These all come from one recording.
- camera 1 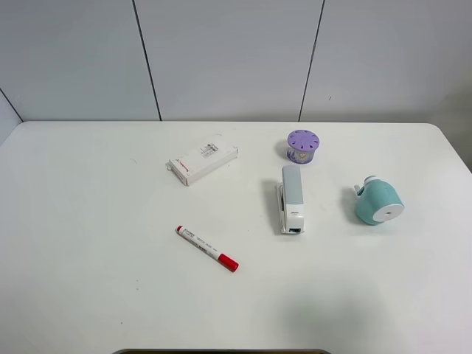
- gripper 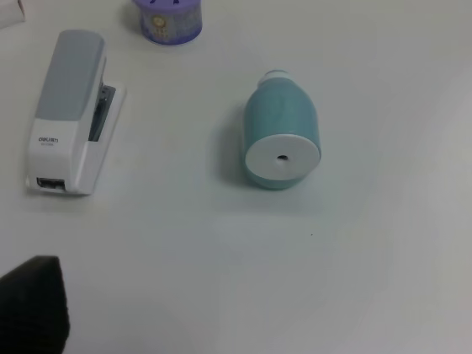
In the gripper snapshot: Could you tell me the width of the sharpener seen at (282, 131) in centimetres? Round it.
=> 6 centimeters
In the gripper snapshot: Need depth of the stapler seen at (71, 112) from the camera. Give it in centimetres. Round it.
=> 41 centimeters
